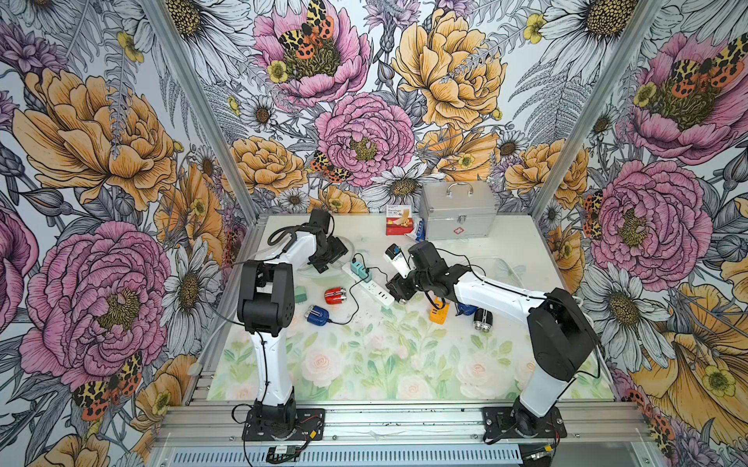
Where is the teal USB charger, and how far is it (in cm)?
(357, 268), 98.8 cm
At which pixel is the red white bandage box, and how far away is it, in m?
(399, 220), 1.172 m
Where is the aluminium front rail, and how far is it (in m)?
(231, 425), 0.749 m
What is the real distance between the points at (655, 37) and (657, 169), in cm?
32.3
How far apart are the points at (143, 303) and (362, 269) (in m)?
0.575
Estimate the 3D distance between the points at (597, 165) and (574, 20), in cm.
40.4
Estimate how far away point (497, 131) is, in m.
0.990
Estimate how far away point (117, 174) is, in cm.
62.9
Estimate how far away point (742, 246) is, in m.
0.557
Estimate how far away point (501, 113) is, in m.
0.949
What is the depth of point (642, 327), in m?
0.771
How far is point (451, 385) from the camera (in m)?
0.817
